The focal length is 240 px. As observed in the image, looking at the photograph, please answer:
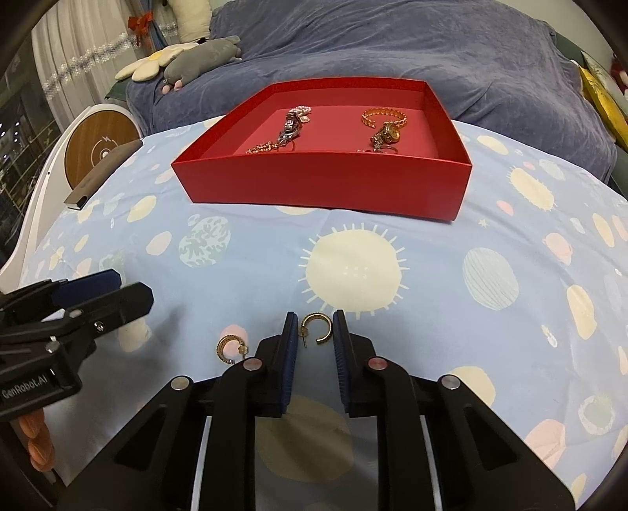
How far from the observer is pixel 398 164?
133mm

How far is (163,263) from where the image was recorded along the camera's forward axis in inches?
6.85

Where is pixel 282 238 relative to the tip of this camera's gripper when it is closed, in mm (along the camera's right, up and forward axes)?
(-24, 48, 42)

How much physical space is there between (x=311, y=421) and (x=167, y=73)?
1355 mm

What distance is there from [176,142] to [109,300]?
366 mm

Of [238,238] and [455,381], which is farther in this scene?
[238,238]

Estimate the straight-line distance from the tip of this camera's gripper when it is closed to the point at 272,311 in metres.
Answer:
0.03

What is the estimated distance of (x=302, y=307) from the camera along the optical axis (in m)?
0.14

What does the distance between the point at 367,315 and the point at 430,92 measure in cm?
27.7

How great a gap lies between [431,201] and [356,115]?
0.683 feet

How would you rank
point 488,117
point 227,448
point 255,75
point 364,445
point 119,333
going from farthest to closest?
point 255,75
point 488,117
point 119,333
point 364,445
point 227,448

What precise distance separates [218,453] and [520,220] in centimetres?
24.4

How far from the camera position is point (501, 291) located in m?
0.12

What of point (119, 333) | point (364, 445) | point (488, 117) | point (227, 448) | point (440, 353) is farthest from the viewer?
point (488, 117)

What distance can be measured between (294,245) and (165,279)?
0.11 m

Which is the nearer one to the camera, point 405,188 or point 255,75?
point 405,188

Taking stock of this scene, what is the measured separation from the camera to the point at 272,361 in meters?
0.08

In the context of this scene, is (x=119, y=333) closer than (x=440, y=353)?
No

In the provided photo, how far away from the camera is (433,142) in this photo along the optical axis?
0.732ft

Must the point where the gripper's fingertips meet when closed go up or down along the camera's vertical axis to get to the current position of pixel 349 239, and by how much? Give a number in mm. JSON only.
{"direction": "up", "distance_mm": 47}

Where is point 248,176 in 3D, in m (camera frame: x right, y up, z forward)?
(-0.051, 0.060, 0.173)

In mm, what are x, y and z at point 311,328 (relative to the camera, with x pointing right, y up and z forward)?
(-2, -40, 130)

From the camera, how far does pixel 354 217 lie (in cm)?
17.3

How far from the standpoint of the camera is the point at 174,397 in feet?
0.18

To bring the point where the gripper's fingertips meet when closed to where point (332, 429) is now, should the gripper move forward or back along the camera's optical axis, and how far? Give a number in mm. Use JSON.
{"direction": "back", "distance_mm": 35}

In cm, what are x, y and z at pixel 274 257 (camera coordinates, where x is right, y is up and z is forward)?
(-2.7, -0.1, 16.3)

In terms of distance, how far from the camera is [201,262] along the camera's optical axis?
6.64 inches
